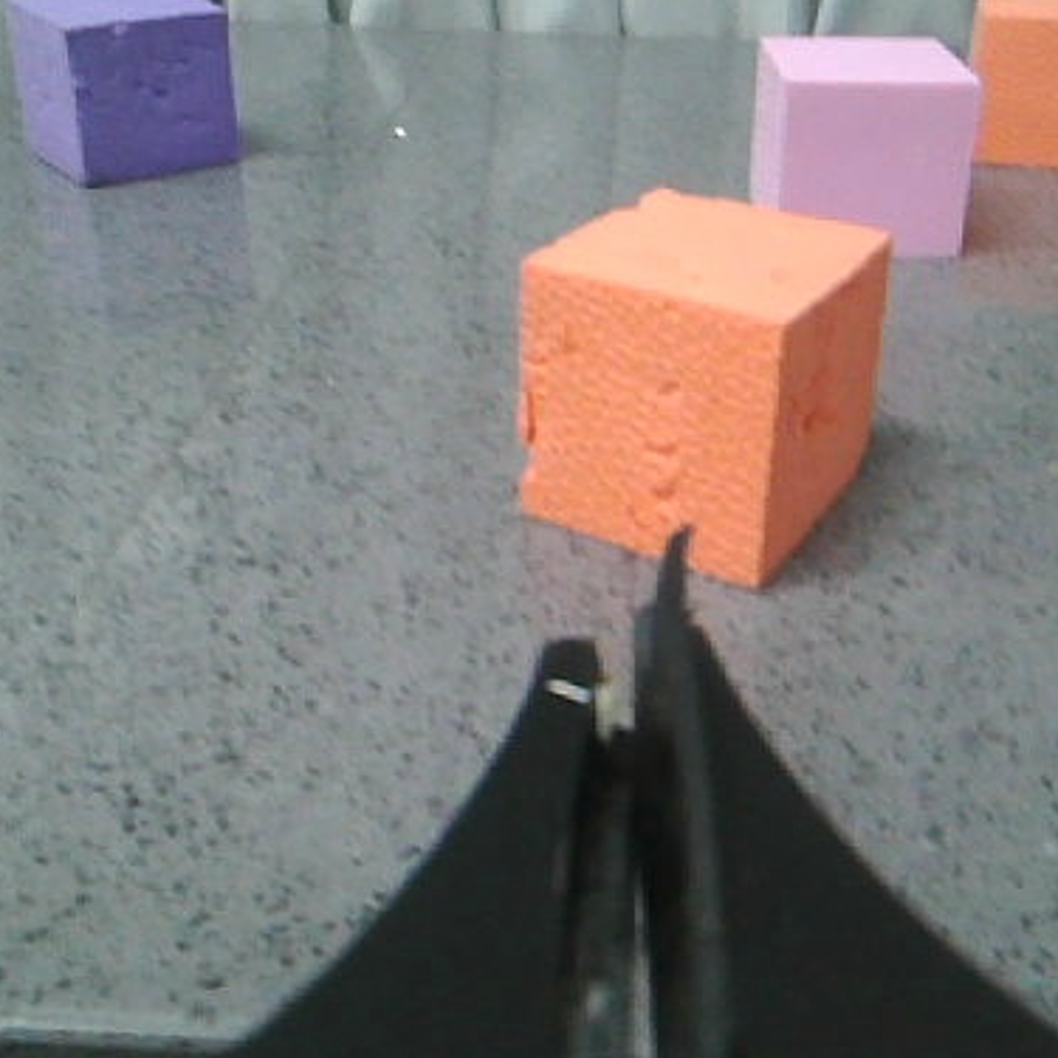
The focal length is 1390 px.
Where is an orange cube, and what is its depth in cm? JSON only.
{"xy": [703, 334], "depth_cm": 27.0}
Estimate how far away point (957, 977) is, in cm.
6.8
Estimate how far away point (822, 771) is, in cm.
23.9
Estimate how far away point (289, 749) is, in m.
0.241
